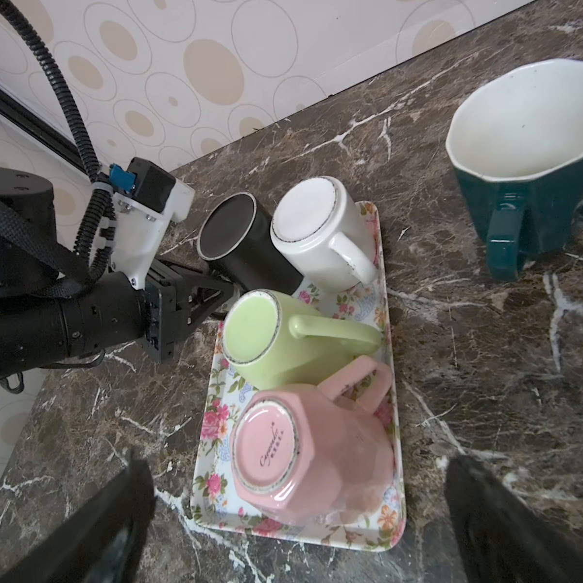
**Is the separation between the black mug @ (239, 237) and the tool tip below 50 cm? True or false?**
true

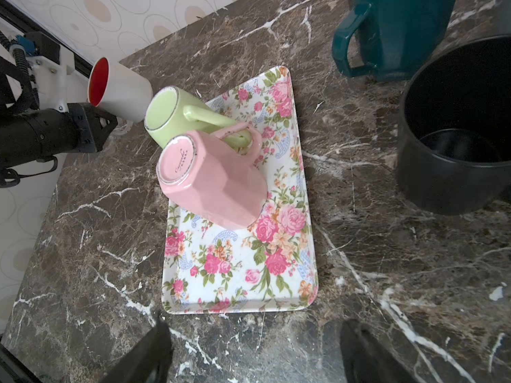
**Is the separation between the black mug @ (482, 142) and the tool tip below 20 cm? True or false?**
false

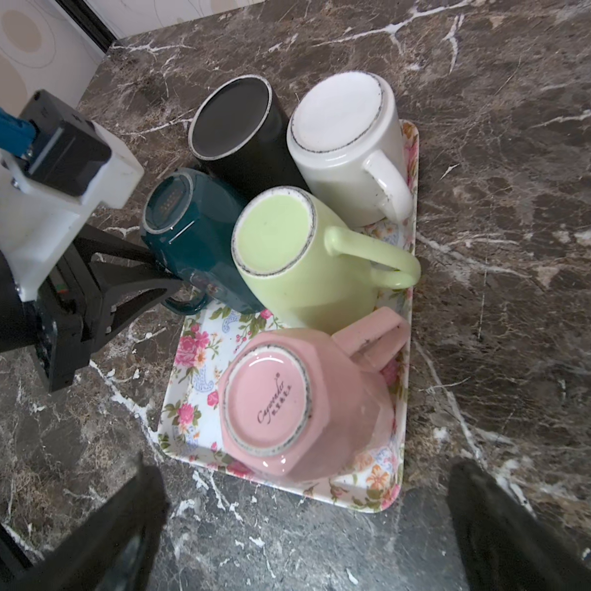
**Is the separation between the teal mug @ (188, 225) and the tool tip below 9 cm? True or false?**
false

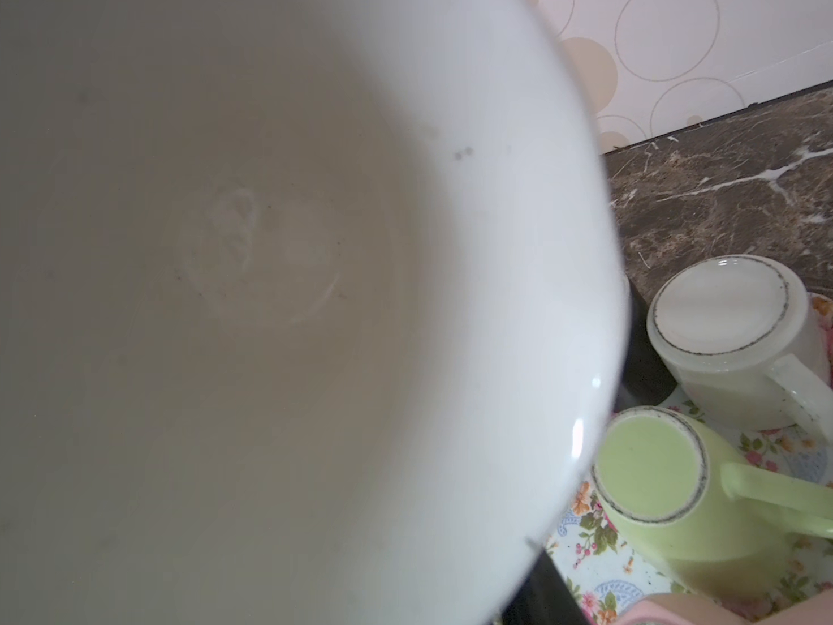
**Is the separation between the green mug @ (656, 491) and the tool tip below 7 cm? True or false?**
false

